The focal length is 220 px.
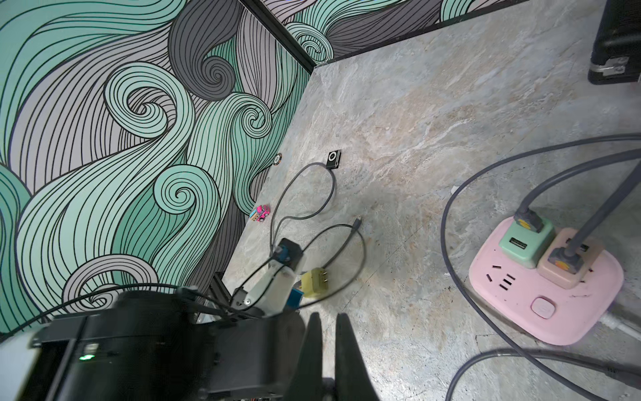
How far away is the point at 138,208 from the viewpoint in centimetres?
56.4

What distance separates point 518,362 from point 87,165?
0.800 m

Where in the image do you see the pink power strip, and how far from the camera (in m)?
[555, 302], 0.208 m

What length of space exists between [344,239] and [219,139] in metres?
0.472

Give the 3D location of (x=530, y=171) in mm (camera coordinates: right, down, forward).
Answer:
(255, -31, 280)

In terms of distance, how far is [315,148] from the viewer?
58.9 centimetres

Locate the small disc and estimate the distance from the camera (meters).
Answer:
(277, 159), 0.700 meters

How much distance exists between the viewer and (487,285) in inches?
9.65

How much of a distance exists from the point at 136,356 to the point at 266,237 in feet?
1.483

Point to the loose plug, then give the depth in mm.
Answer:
(359, 219), 416 mm

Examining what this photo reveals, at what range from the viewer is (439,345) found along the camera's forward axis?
278 millimetres

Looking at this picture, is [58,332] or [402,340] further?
[402,340]

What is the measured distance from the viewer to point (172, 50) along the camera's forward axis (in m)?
0.546

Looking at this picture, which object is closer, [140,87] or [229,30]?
[140,87]

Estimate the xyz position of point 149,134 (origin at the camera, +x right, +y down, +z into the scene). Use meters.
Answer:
(-0.432, -0.145, 0.549)

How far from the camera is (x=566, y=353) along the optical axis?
0.214 metres

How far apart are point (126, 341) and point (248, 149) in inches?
24.50

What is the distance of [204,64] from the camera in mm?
592

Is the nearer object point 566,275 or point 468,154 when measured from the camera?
point 566,275

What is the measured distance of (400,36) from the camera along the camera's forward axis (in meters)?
0.547
